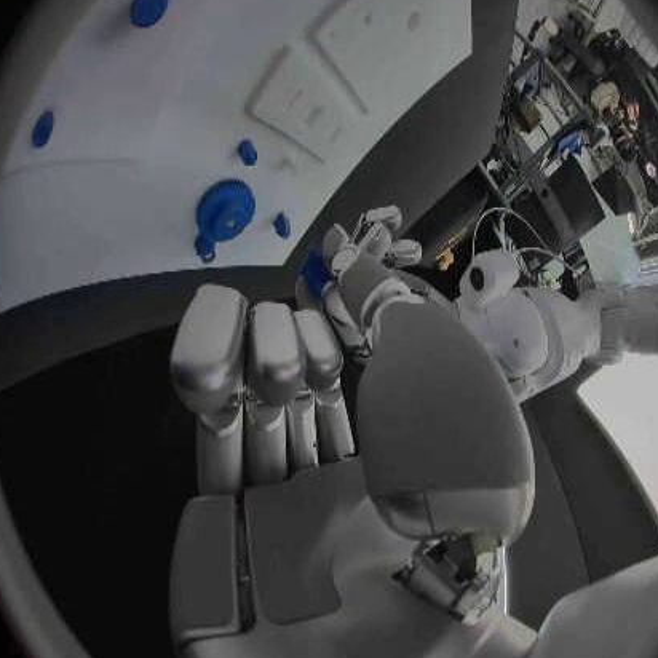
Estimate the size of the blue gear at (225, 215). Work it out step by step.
Real size ≈ 4.9 cm
Edge pixels: (225, 181), (225, 241)
Size in pixels = 241 - 181 = 60 px
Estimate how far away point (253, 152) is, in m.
0.14
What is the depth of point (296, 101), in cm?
13.2
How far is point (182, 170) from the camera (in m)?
0.12
